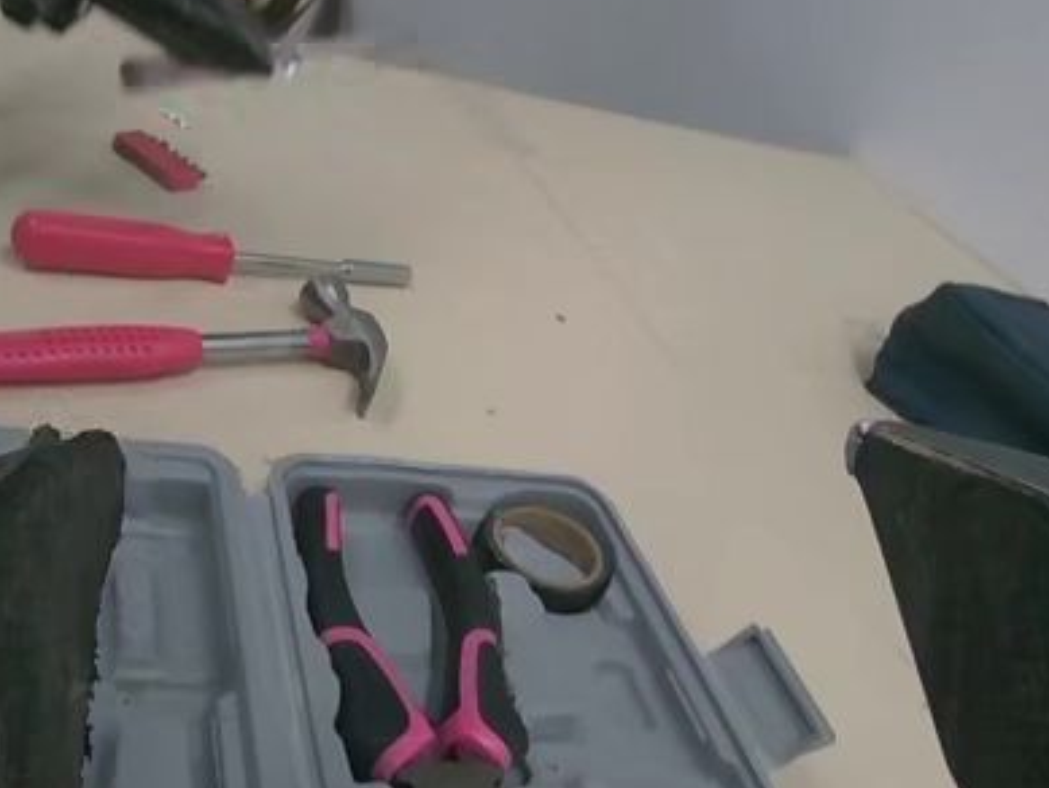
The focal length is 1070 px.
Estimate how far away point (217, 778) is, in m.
0.24
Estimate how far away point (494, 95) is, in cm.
81.5
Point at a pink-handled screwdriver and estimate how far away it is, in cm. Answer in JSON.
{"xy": [55, 238], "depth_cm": 41.8}
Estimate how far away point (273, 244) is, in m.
0.50
